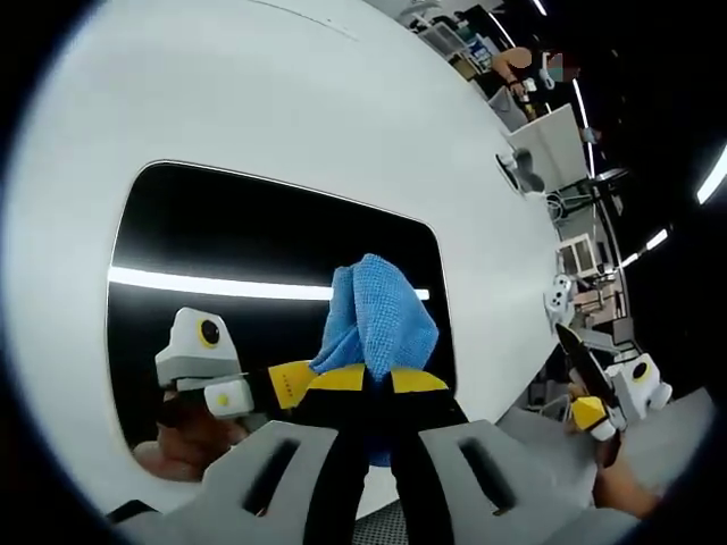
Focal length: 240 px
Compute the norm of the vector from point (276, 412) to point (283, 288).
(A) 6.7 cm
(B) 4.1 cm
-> (A)
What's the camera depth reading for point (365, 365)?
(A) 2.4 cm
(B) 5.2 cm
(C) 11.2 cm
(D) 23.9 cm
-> (C)
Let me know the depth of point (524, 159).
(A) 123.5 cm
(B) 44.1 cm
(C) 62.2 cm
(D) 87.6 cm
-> (C)
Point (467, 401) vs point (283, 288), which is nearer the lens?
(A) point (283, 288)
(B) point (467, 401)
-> (A)
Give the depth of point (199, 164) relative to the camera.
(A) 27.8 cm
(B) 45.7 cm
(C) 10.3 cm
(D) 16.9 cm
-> (C)
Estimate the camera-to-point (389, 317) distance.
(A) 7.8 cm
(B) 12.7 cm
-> (B)
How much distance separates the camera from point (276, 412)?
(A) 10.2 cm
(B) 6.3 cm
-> (A)
